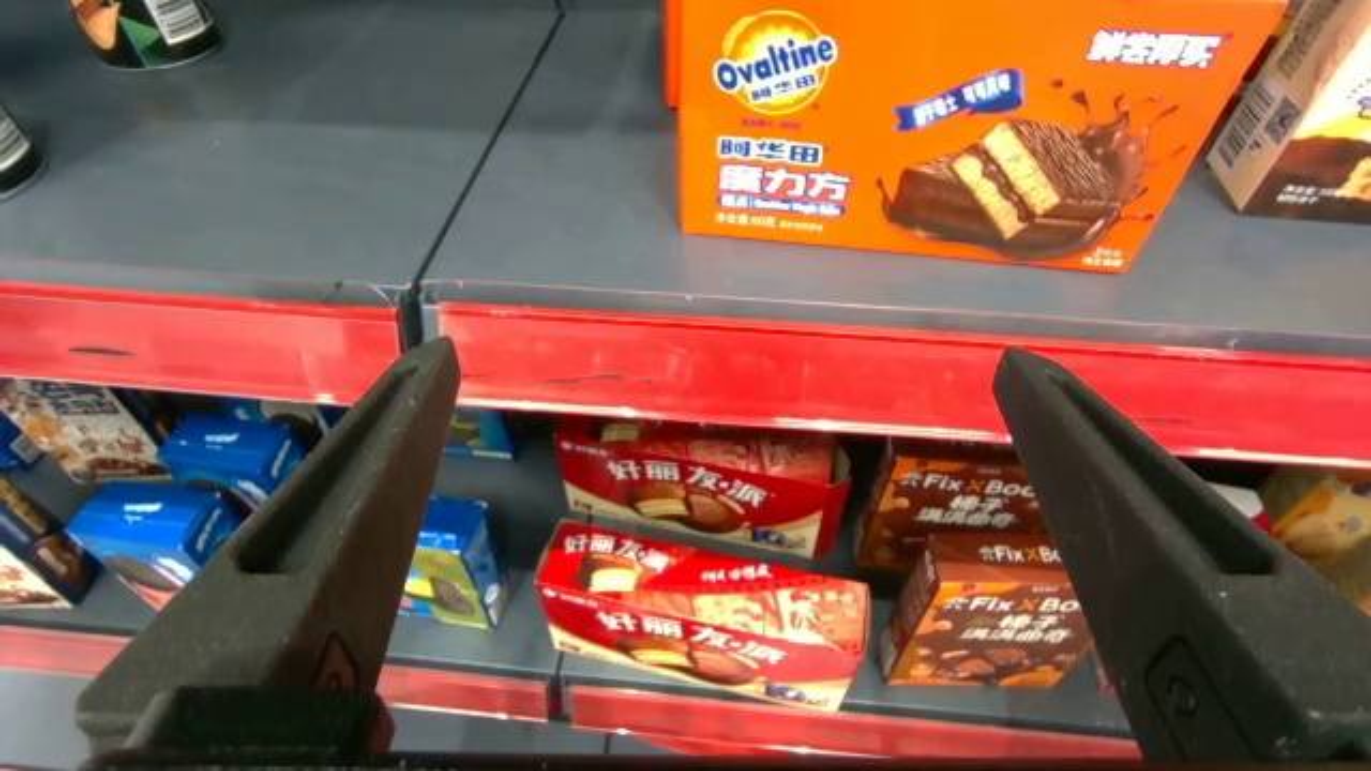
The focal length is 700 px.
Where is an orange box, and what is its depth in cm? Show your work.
Position in the image: (967, 129)
Edges: (678, 137), (1207, 137)
Span in the image = 1207 - 678 = 529 px
Physical span ≈ 17.0 cm
Depth = focal length * physical span / span in the image = 700 * 17.0 / 529 = 22.5 cm
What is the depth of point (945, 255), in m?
0.27
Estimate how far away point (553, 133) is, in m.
0.34
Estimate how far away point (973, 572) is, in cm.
43.2
